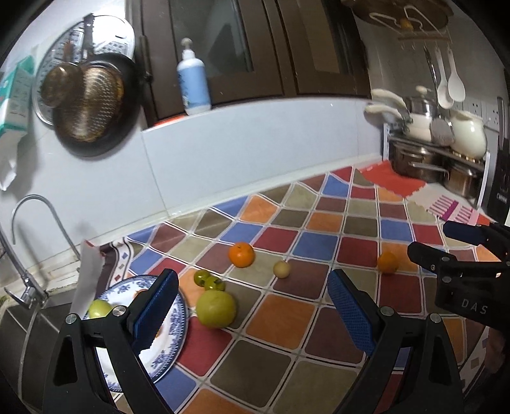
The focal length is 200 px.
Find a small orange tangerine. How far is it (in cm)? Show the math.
Pixel: (241, 253)
Edge pixels: (236, 243), (247, 266)
Size in the image = √((247 − 236)² + (266 − 243)²) = 25 px
Physical size ≈ 4.1 cm
Distance from the camera = focal length × physical size / size in the image = 200 × 4.1 / 25 = 32.8 cm
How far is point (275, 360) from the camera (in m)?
0.171
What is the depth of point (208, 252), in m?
0.362
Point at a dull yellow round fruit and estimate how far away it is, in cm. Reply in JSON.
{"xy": [282, 267], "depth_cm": 27.2}
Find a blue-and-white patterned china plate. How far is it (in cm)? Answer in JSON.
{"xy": [160, 357], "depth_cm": 17.4}
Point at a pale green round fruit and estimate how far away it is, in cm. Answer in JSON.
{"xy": [215, 309], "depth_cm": 20.4}
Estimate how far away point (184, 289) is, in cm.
28.6
